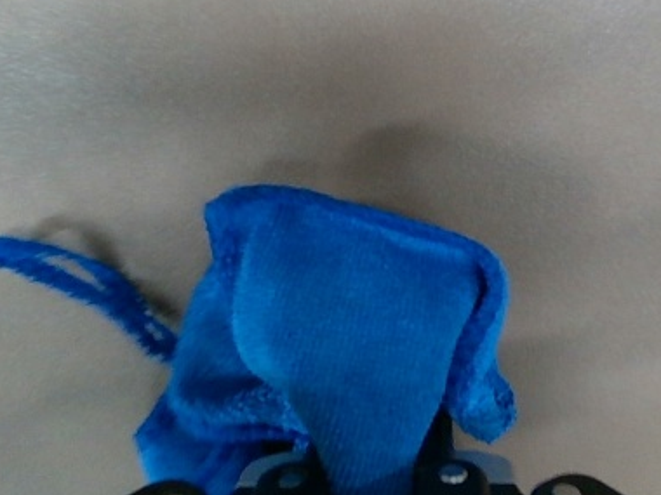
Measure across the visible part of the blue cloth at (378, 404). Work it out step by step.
Real span ≈ 7.6 cm
Edge pixels: (176, 342), (491, 440)
Span in the image = √((491 - 176)² + (440 - 342)²) = 330 px
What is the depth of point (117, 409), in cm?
18.0
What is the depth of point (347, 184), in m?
0.162
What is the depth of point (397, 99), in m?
0.156
